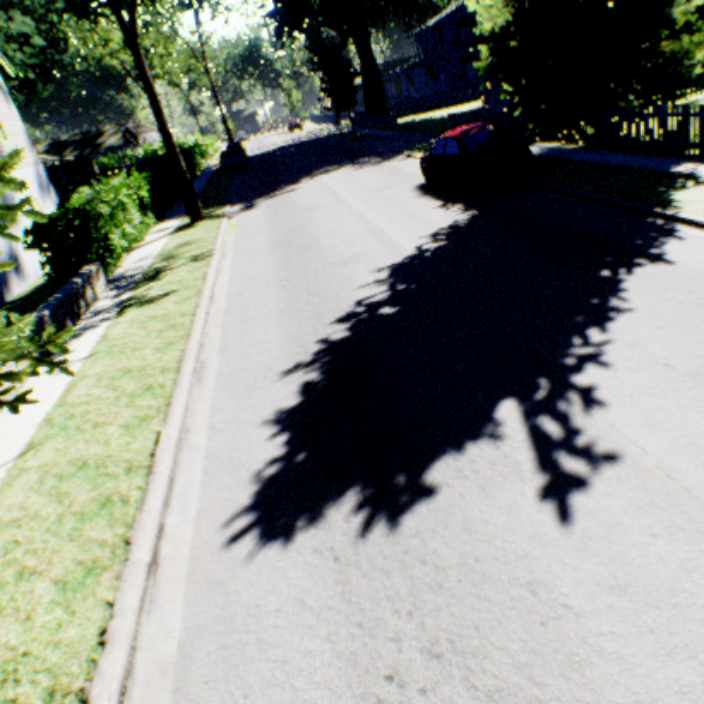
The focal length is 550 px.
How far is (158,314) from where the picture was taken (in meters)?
11.9

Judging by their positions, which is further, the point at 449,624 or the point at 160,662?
the point at 160,662

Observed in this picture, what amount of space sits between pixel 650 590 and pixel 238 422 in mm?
4909

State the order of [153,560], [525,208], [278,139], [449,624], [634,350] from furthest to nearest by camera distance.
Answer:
1. [278,139]
2. [525,208]
3. [634,350]
4. [153,560]
5. [449,624]

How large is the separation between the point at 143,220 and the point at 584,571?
22.1 meters

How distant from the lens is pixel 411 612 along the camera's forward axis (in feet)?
12.9

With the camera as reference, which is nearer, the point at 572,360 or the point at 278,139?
the point at 572,360

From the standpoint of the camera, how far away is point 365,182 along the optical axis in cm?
2211

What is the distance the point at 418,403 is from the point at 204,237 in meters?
14.5

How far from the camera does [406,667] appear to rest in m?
3.59

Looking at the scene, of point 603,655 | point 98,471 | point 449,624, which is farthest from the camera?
point 98,471

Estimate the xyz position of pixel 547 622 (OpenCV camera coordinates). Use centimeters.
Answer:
(128, 175, 355)

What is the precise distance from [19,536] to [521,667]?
5024mm

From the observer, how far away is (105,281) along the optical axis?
15.3m

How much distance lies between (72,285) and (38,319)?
2364 mm

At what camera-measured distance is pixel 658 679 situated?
3.06 meters

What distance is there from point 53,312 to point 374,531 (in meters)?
9.75

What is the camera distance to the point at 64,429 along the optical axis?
7.94 m

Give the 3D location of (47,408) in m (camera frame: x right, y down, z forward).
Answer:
(-4.55, 0.82, 8.78)

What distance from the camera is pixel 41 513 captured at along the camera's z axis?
619cm

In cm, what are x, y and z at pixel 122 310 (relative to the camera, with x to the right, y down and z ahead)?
(-510, -97, 1282)

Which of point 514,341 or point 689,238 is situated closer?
point 514,341

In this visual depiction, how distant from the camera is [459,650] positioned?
11.7 feet
